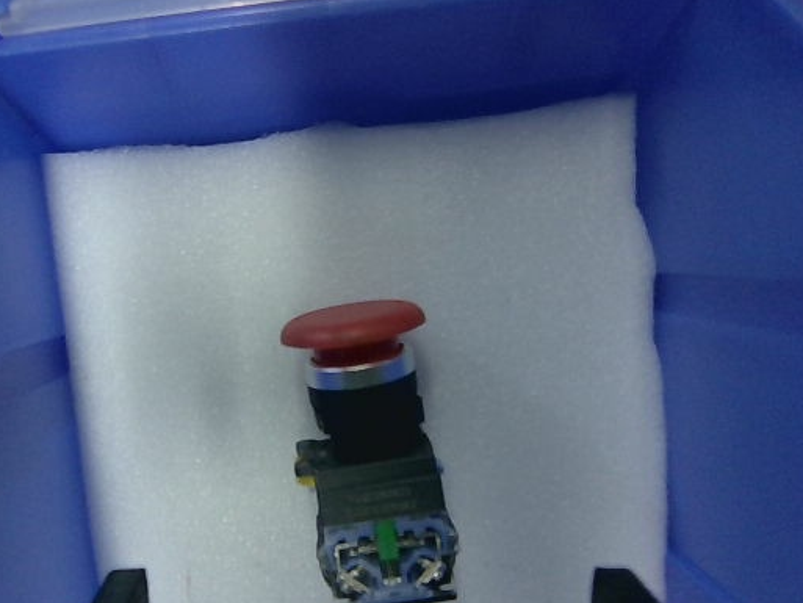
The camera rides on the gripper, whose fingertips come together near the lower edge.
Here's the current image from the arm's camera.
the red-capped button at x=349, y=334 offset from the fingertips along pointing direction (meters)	0.024
